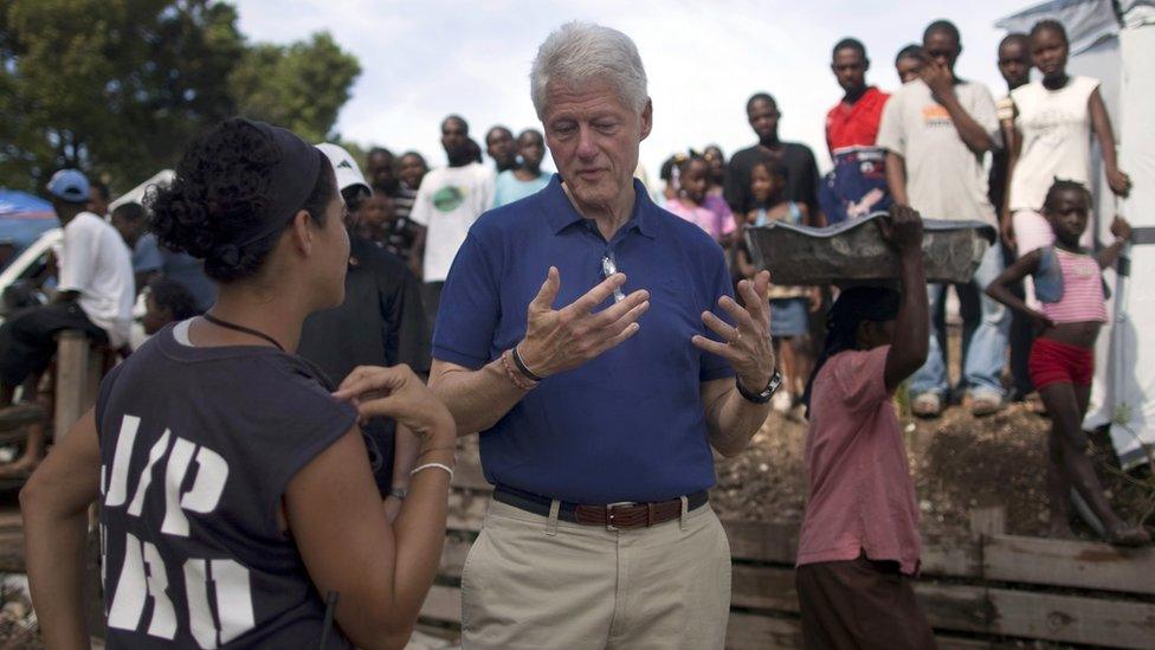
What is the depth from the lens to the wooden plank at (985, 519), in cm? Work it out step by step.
Opposite edges: (969, 521), (1005, 521)
Real size parallel to the image plane ≈ 16.7 cm
Apparent size = 1005 − 969 = 36 px
Focal length ≈ 1130 px
Distance = focal length × real size ÷ apparent size = 1130 × 16.7 ÷ 36 = 524.2 cm
